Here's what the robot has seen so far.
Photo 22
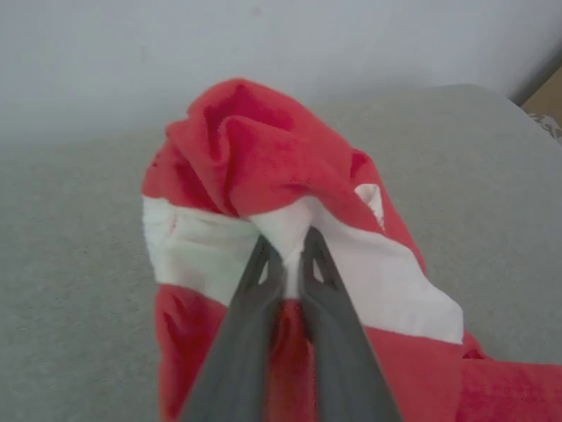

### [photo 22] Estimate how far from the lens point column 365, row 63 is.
Approx. 54 centimeters.

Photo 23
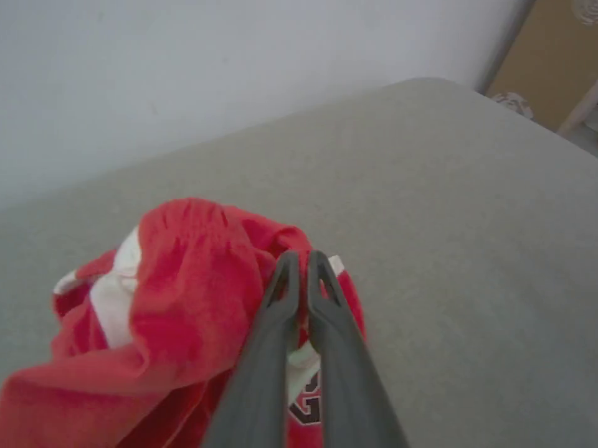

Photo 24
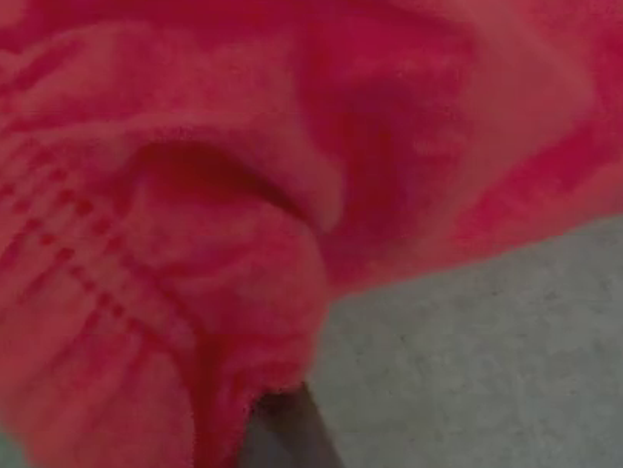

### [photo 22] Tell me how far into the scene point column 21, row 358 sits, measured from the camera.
Approx. 18 centimeters.

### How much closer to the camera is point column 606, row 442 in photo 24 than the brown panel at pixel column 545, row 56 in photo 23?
62 centimeters.

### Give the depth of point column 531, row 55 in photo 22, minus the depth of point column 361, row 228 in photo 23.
49 centimeters.

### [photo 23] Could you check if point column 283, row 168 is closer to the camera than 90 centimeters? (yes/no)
Yes.

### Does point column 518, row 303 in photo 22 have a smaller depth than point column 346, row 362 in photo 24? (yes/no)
No.

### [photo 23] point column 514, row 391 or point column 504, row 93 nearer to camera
Point column 514, row 391.

